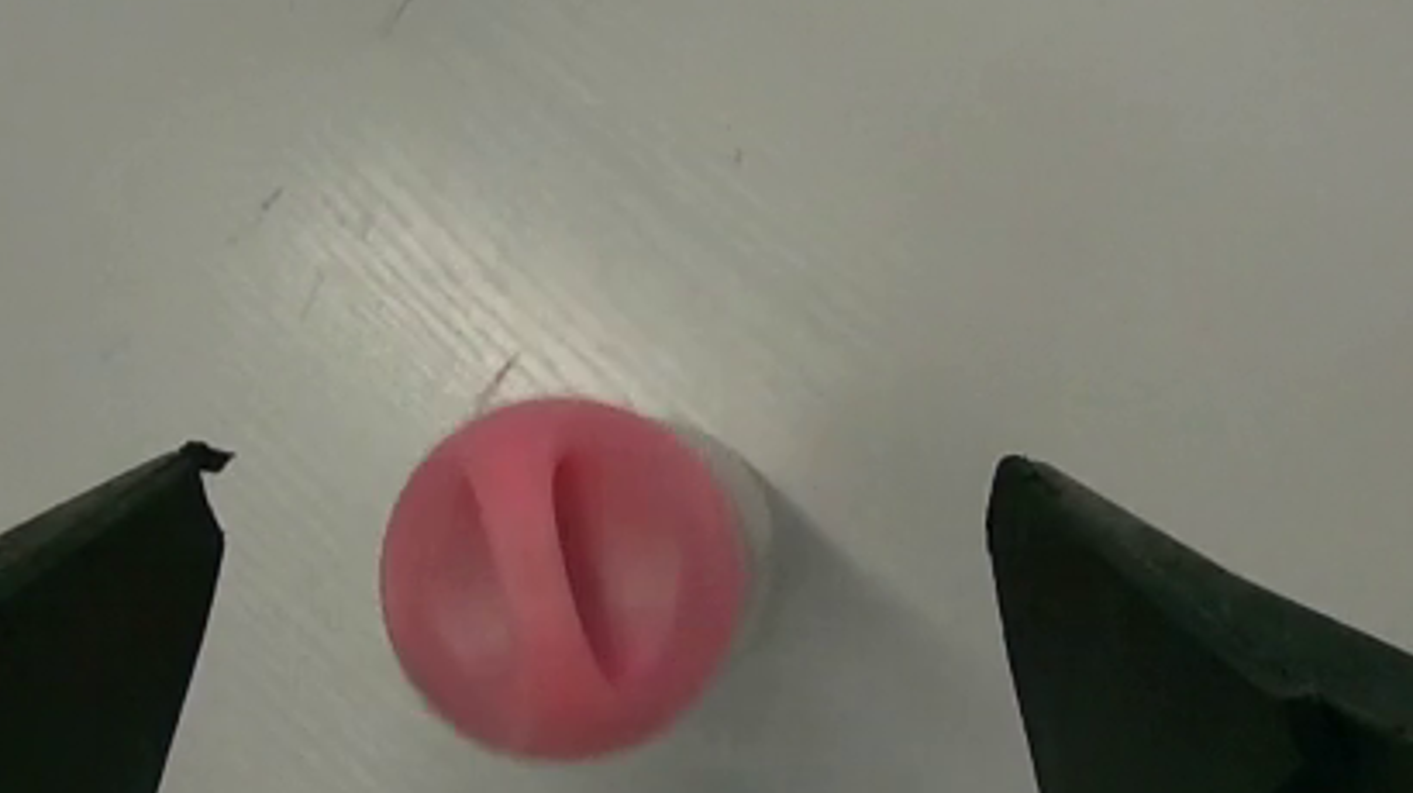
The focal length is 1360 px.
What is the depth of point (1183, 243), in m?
0.270
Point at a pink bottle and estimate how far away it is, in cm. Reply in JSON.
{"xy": [570, 546], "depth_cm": 14.4}
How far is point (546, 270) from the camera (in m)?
0.280
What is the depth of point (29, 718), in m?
0.105
